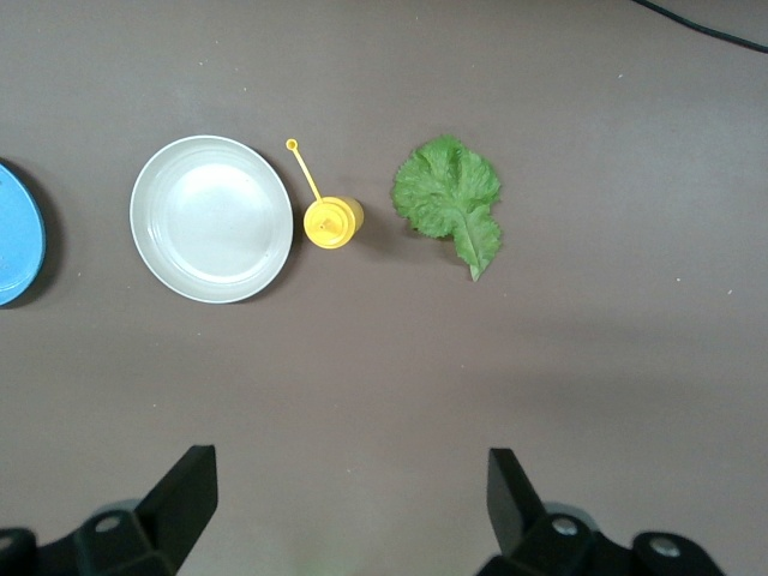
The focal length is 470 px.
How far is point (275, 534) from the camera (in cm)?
65.4
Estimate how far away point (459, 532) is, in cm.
64.0
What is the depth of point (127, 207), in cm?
57.5
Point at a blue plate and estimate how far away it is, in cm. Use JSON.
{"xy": [22, 234], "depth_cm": 57.3}
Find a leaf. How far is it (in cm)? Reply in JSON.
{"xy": [447, 185], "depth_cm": 54.1}
